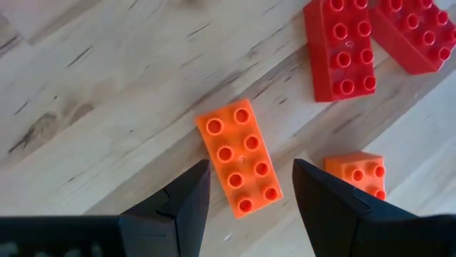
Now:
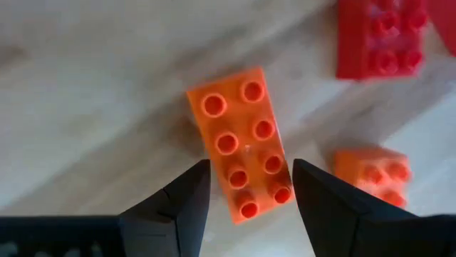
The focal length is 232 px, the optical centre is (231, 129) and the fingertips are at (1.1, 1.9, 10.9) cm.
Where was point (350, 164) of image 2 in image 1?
[336, 166]
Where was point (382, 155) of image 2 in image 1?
[362, 158]
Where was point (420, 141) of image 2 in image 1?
[397, 145]
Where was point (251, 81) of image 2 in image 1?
[240, 108]
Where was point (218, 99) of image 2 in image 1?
[217, 122]
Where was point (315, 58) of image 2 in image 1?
[298, 88]
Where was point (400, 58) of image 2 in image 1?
[357, 83]
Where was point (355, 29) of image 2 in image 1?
[321, 66]
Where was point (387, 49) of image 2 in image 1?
[346, 78]
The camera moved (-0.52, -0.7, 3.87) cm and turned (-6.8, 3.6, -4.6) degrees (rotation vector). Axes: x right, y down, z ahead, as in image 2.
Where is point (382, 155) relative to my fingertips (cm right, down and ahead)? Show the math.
Match in image 1: (362, 158)
Lens distortion: small
Without the rotation = (362, 158) rotated by (6.8, -3.6, 4.6) degrees = (341, 139)
Shift in x = 341 - 382 = -41 px
Pixels from centre = 341 - 231 = 110 px
Depth = (focal length * move right - pixels from centre * move ahead) / shift = (232 * (-0.52) - 110 * 3.87) / (-41) = (-120.64 - 425.7) / (-41) = -546.34 / (-41) = 13.3 cm
Right of the camera = (x - centre x) * depth / focal length = (382 - 231) * 13.3 / 232 = 8.7 cm
Down from the camera = (y - centre y) * depth / focal length = (155 - 129) * 13.3 / 232 = 1.5 cm
From the fingertips = (right, down, depth) - fingertips = (8.7, 1.5, 13.3) - (1.1, 1.9, 10.9) = (7.6, -0.4, 2.4) cm
Is that point where the fingertips would close? no
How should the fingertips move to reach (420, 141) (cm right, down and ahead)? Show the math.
Match in image 1: (397, 145)
Lens distortion: small
Without the rotation = (397, 145) rotated by (6.8, -3.6, 4.6) degrees = (375, 129)
Shift in x = 375 - 420 = -45 px
Pixels from centre = 375 - 231 = 144 px
Depth = (focal length * move right - pixels from centre * move ahead) / shift = (232 * (-0.52) - 144 * 3.87) / (-45) = (-120.64 - 557.28) / (-45) = -677.92 / (-45) = 15.1 cm
Right of the camera ~ 12.5 cm
Down from the camera ~ 0.8 cm
From the fingertips = (right, down, depth) - fingertips = (12.5, 0.8, 15.1) - (1.1, 1.9, 10.9) = (11.4, -1.1, 4.2) cm
Is that point where the fingertips would close? no
